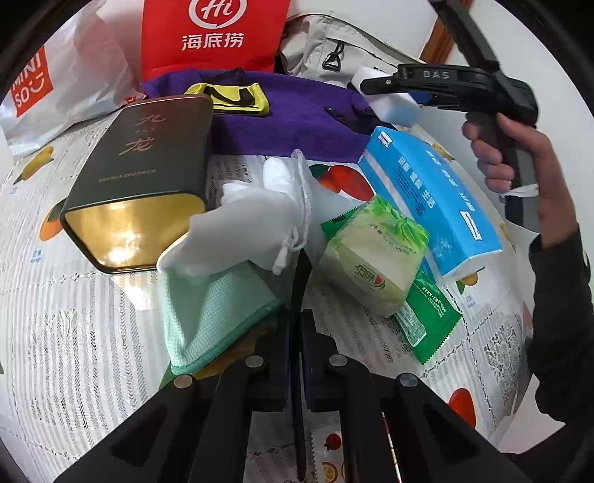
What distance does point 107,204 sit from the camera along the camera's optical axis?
0.07 m

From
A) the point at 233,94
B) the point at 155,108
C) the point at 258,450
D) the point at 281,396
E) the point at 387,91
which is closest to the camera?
the point at 281,396

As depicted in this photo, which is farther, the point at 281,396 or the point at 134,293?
the point at 134,293

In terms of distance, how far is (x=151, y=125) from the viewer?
10.0 cm

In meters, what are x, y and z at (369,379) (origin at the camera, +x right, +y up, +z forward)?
(0.025, -0.040, 0.064)

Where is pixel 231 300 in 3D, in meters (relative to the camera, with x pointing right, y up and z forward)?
(-0.033, -0.022, 0.117)

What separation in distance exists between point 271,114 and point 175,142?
0.648ft

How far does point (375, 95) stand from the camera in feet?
0.59

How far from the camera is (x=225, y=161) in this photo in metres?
0.19

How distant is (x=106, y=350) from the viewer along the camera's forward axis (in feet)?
0.29

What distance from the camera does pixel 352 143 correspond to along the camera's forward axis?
21.3cm

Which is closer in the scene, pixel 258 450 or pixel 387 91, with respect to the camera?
pixel 258 450

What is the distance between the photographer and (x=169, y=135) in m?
0.10

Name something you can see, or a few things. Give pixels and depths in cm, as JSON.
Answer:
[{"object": "green cloth", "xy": [208, 316], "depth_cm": 10.8}]

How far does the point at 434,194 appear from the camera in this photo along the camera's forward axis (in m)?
0.15

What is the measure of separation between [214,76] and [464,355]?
419 millimetres

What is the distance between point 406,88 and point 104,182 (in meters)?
0.24
